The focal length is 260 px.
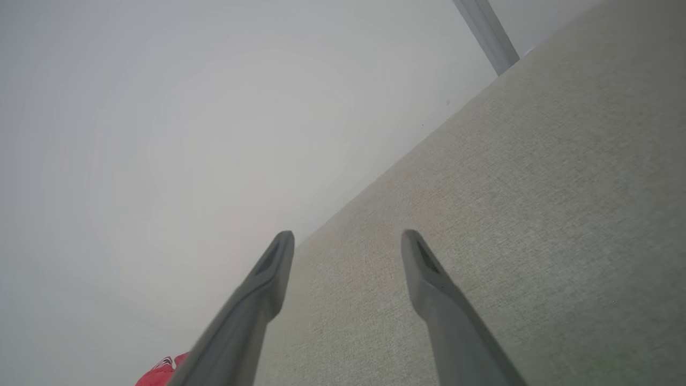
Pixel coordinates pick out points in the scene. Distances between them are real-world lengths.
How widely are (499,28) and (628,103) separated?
0.410 metres

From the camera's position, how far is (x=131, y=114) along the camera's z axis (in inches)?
21.96

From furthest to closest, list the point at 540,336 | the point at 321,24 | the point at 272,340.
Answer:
the point at 321,24
the point at 272,340
the point at 540,336

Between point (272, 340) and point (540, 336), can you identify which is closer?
point (540, 336)

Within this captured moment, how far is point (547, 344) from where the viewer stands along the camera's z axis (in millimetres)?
147

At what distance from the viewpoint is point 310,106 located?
0.572 meters

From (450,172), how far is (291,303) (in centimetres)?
28.1

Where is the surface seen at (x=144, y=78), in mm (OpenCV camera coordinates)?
(-398, -229, 526)

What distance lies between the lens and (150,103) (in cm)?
55.2

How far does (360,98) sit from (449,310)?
547 millimetres

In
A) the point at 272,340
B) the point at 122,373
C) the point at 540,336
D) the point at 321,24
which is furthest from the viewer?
the point at 122,373

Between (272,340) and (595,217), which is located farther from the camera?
(272,340)

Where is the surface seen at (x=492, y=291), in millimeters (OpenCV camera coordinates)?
(107, 71, 185)

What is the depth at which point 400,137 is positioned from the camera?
1.998 feet

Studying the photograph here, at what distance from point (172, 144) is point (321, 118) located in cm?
34.3

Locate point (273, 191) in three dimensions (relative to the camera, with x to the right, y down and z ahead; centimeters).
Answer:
(-16.9, 0.0, 66.4)

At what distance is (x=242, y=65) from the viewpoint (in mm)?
530

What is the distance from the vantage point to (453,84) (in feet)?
1.824

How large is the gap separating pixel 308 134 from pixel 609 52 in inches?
19.26

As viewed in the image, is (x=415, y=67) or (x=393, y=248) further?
(x=415, y=67)

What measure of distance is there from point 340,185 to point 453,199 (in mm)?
410

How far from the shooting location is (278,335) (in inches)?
14.10

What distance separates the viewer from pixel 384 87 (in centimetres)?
55.7
